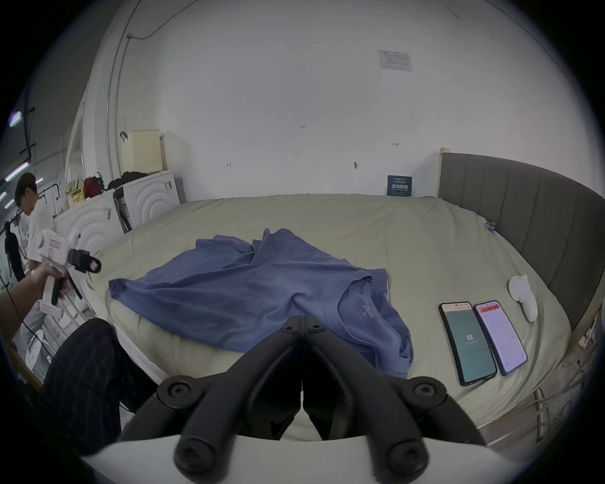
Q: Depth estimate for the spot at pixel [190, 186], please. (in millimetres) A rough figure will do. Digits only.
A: 1470
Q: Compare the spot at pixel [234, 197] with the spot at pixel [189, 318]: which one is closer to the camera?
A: spot at pixel [189, 318]
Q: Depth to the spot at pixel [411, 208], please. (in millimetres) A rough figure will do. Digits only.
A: 710
